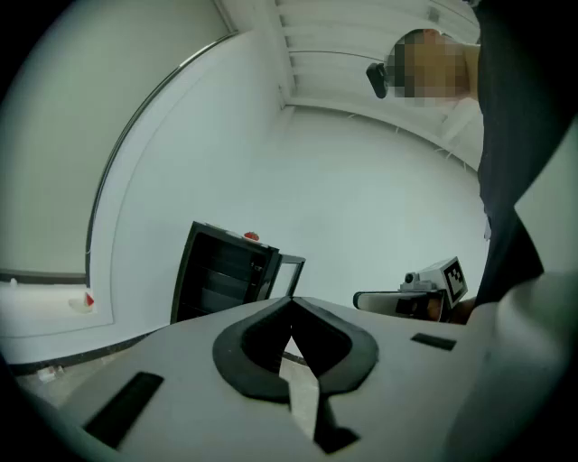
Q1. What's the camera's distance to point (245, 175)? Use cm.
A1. Point (245, 175) sits about 131.2cm away.

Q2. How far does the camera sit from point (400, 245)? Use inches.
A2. About 40.6in from the camera.

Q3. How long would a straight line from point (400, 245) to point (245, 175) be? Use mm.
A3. They're about 1649mm apart.

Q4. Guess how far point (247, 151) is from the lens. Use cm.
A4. Approximately 117.0cm.

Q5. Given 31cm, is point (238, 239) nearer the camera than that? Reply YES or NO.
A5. NO

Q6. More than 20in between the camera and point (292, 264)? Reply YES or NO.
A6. YES

